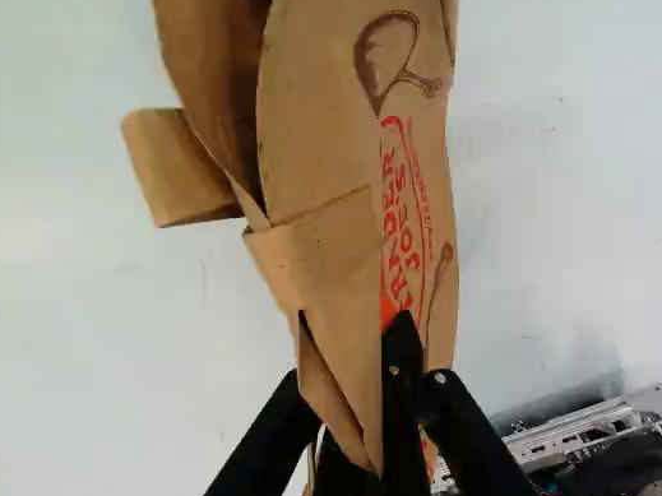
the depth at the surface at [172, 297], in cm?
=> 52.7 centimeters
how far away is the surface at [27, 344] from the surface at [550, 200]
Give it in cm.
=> 91.1 centimeters
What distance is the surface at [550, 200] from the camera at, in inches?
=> 15.4 inches
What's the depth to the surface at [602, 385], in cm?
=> 46.1 centimeters
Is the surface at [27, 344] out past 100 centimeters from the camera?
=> No
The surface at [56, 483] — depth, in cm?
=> 72.5 centimeters
